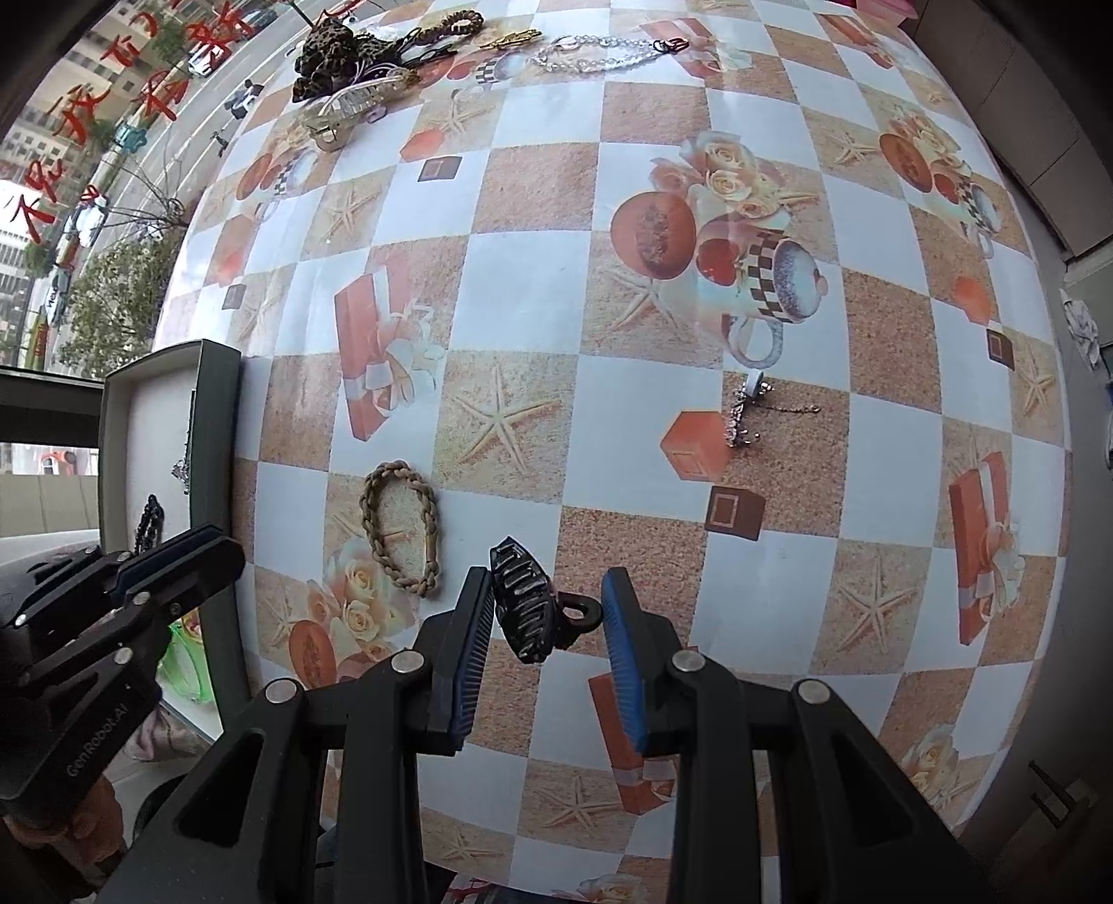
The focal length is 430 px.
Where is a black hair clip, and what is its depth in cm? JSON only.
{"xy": [531, 607], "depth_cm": 11.5}
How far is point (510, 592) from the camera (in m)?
0.119
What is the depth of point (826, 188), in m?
0.160
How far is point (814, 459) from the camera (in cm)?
16.5
